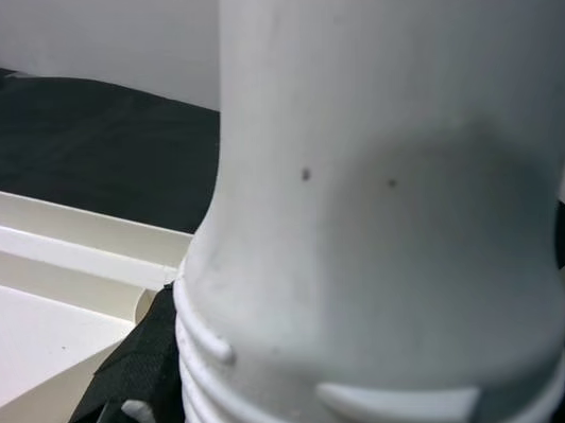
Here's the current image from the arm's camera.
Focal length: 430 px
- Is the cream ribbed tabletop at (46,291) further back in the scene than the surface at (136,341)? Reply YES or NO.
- YES
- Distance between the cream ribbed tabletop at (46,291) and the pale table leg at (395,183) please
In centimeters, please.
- roughly 28.3 cm
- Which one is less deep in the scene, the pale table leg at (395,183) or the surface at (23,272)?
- I'd say the pale table leg at (395,183).
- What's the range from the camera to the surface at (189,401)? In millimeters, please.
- Close to 64 mm.
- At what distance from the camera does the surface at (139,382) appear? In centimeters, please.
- I'd estimate 6.5 cm.
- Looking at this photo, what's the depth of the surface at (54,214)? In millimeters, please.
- Close to 311 mm.
